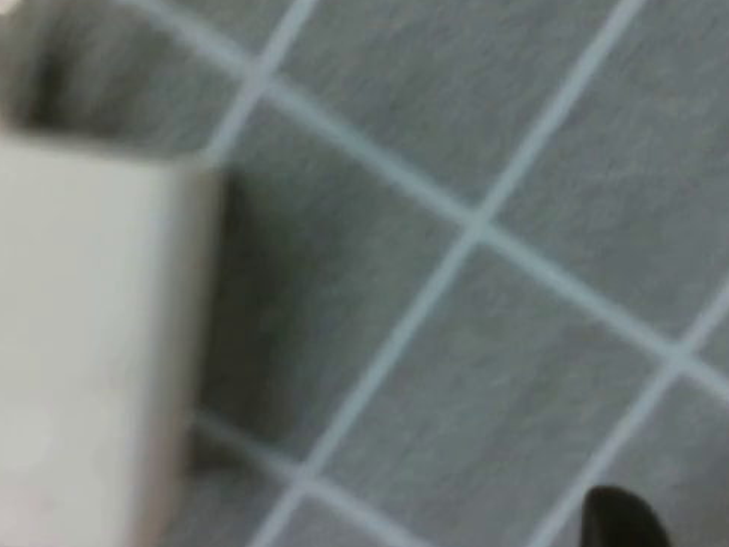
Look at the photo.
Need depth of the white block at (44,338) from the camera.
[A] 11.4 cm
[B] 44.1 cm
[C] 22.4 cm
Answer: A
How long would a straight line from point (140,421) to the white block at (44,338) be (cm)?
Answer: 1.6 cm
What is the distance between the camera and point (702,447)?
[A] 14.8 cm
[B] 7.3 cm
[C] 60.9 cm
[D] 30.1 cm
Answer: A
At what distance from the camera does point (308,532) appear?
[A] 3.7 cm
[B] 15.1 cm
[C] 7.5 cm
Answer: B
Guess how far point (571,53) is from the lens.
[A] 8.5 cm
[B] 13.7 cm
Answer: B
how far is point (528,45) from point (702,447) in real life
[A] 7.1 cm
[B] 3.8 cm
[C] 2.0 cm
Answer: A
